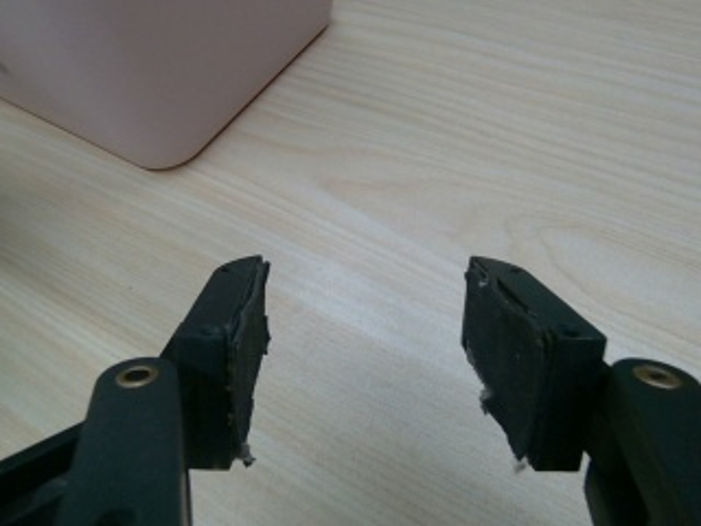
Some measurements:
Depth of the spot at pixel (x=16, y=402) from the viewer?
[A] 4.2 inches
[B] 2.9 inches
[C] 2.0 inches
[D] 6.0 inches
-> D
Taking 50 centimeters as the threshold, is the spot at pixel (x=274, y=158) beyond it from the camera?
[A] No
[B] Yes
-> A
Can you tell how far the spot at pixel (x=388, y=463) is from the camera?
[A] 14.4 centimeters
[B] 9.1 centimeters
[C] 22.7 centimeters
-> A
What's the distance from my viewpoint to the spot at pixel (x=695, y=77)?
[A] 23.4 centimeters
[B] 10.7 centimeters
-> A
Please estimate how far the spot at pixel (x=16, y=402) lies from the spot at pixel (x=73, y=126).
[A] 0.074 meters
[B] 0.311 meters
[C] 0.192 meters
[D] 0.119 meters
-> D
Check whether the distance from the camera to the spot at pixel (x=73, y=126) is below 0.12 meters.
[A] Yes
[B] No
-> B
